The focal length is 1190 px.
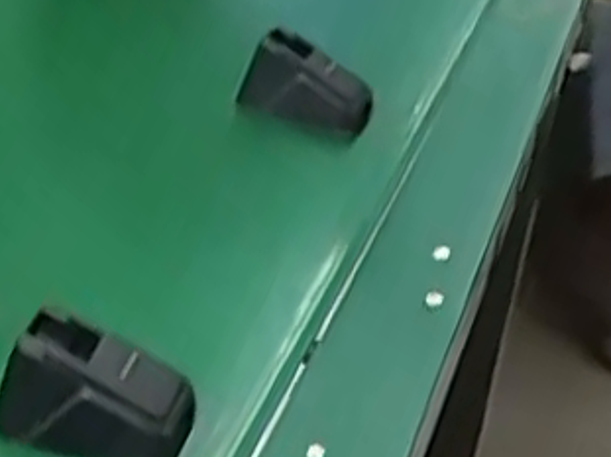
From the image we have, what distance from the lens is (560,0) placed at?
2.915 ft

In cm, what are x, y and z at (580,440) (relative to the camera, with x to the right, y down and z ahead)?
(31.1, 24.0, 134.3)

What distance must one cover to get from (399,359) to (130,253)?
0.780 meters

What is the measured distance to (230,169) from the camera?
129.7cm

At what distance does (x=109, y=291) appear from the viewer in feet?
4.174

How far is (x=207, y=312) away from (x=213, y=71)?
0.279 meters

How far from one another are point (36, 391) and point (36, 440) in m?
0.018

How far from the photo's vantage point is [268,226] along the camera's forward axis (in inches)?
52.42

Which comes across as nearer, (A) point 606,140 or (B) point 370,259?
(B) point 370,259

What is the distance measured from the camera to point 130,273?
4.174 ft

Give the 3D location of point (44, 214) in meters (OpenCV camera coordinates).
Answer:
(-0.274, -0.014, 1.244)

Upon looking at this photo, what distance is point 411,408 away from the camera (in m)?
0.522

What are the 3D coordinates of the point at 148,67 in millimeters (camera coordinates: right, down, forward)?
(-166, -170, 1260)

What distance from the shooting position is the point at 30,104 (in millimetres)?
1176

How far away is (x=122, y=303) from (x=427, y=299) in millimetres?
799

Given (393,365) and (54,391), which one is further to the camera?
(393,365)

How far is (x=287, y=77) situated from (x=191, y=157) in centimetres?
67.9

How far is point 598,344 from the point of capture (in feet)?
5.982

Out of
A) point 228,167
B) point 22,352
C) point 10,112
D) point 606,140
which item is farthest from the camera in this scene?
point 228,167

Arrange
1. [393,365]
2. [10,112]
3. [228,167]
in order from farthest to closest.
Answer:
1. [228,167]
2. [10,112]
3. [393,365]

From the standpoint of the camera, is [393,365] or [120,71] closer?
[393,365]

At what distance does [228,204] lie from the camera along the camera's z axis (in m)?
1.325

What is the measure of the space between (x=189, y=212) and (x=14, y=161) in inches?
8.43
